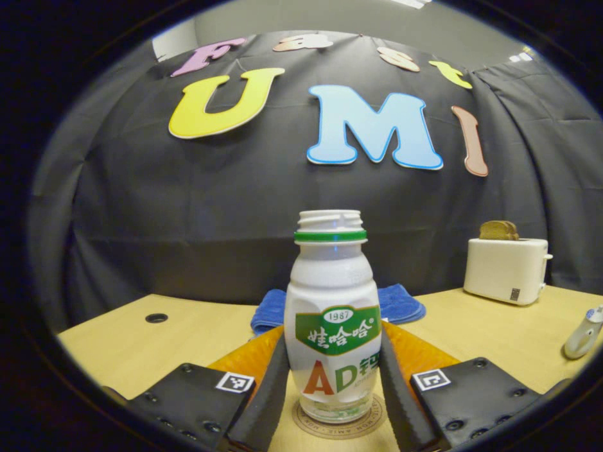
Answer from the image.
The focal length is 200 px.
Suppose the bottle seen at (332, 304) and the toaster swapped spots. In the image, which side of the bottle seen at (332, 304) would the toaster then be on: left or right? Return JSON.
Answer: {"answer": "left"}
If the image is split into two equal columns numbered 0 and 1 from the right, which holds the toaster, column 0 or column 1? Return JSON.
Answer: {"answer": "column 0"}
